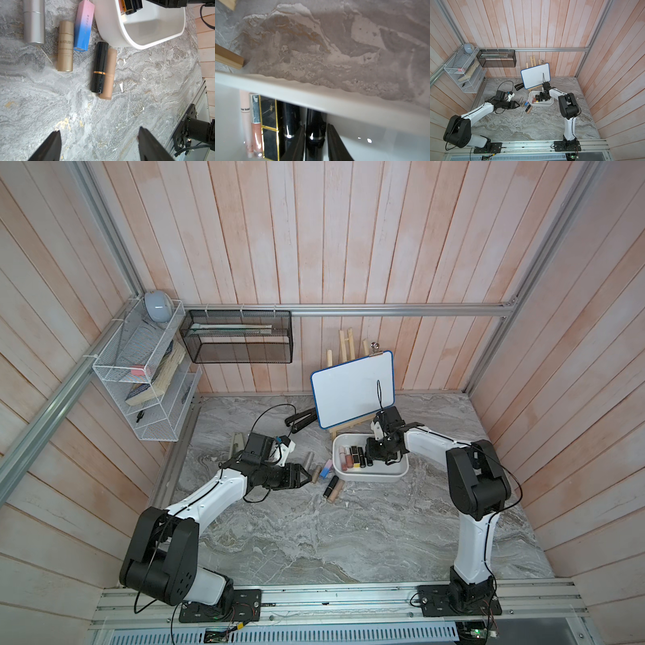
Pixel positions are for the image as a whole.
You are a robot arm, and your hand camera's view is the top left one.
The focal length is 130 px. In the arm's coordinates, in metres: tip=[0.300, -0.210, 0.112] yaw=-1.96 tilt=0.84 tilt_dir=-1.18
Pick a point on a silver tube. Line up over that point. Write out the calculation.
Silver tube: pixel (34, 7)
Spot straight below the gripper: (54, 108)
Error right in the picture: about -0.034 m
Error up in the picture: about 0.110 m
Picture right, in the arm's axes = (cos(yaw), sin(yaw)) = (cos(-1.96), sin(-1.96)) = (-0.379, -0.925)
Picture up, in the arm's axes = (-sin(yaw), cos(yaw)) = (0.925, -0.379)
Move = error right * picture right + error up * picture up = -0.034 * (-0.379, -0.925) + 0.110 * (0.925, -0.379) = (0.115, -0.010) m
New position = tip + move = (0.300, -0.210) + (0.115, -0.010) = (0.415, -0.220) m
Distance to move = sqrt(0.115^2 + (-0.010)^2) = 0.115 m
Already lined up (within 0.02 m)? 0.115 >= 0.02, so no
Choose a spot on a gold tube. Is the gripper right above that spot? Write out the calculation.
Gold tube: pixel (65, 45)
Spot straight below the gripper: (54, 108)
Error right in the picture: about 0.005 m
Error up in the picture: about 0.078 m
Picture right, in the arm's axes = (cos(yaw), sin(yaw)) = (cos(-1.96), sin(-1.96)) = (-0.379, -0.925)
Picture up, in the arm's axes = (-sin(yaw), cos(yaw)) = (0.925, -0.379)
Move = error right * picture right + error up * picture up = 0.005 * (-0.379, -0.925) + 0.078 * (0.925, -0.379) = (0.070, -0.034) m
New position = tip + move = (0.300, -0.210) + (0.070, -0.034) = (0.370, -0.244) m
Distance to move = sqrt(0.070^2 + (-0.034)^2) = 0.078 m
Lined up (within 0.02 m)? 0.078 >= 0.02, so no
